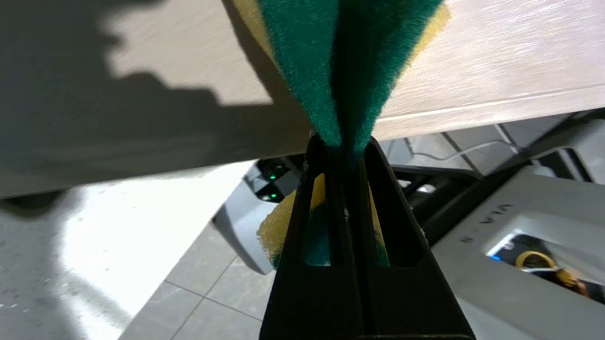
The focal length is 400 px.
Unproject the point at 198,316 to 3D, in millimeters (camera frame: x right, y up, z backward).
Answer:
(-310, -437, -1211)

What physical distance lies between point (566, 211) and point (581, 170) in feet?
0.32

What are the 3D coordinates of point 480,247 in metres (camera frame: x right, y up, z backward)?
(0.161, -0.070, -0.362)

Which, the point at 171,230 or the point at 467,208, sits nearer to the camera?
the point at 171,230

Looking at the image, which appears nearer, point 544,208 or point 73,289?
point 73,289

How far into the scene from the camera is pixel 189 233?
309mm

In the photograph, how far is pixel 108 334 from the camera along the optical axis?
1.022 ft

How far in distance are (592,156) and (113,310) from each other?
0.47m

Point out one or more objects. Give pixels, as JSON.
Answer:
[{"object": "sponge", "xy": [341, 49]}]

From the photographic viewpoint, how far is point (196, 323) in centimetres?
121.5

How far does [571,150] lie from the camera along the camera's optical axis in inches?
15.99

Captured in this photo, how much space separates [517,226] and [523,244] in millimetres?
27

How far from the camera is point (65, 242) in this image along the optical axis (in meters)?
0.28

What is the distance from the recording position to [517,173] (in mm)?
425

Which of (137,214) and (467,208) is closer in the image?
(137,214)

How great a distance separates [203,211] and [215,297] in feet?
3.24

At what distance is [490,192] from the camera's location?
0.42 metres

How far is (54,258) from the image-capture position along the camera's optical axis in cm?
27.6
